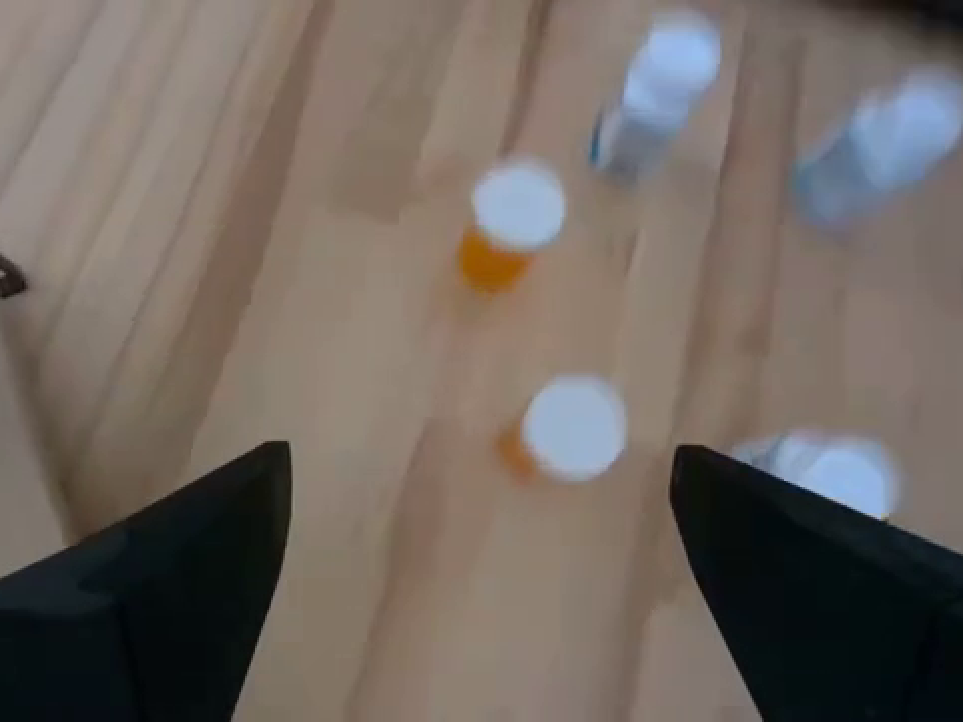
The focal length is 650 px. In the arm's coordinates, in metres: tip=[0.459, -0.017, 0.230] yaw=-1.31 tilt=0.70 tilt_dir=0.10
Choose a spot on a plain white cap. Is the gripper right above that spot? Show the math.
Plain white cap: pixel (675, 69)
Going straight down, the gripper lands at: (398, 558)
Error right in the image ≈ 0.128 m
Error up in the image ≈ 0.230 m
Image right, in the arm's axes = (cos(yaw), sin(yaw)) = (cos(-1.31), sin(-1.31)) = (0.258, -0.966)
Image up, in the arm's axes = (-sin(yaw), cos(yaw)) = (0.966, 0.258)
Move = error right · image right + error up · image up = 0.128 · (0.258, -0.966) + 0.230 · (0.966, 0.258) = (0.255, -0.064) m
New position = tip + move = (0.459, -0.017) + (0.255, -0.064) = (0.714, -0.081) m
Distance to move = √(0.255² + (-0.064)²) = 0.263 m
Lined up (within 0.02 m)? 0.263 ≥ 0.02, so no
